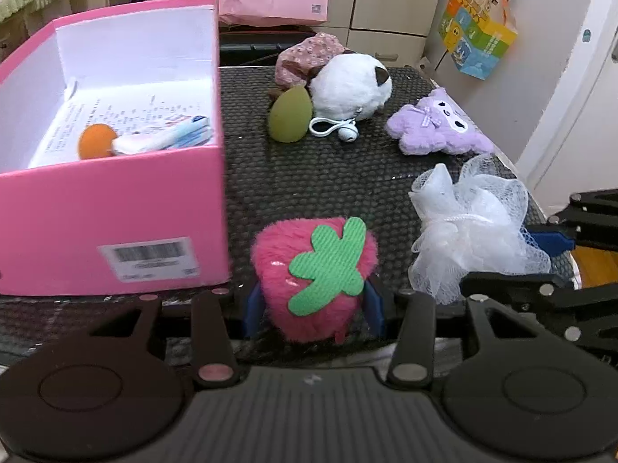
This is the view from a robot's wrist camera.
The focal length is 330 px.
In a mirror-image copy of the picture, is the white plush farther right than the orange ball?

no

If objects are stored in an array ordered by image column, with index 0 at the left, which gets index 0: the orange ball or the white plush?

the orange ball

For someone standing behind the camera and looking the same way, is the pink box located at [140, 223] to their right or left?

left

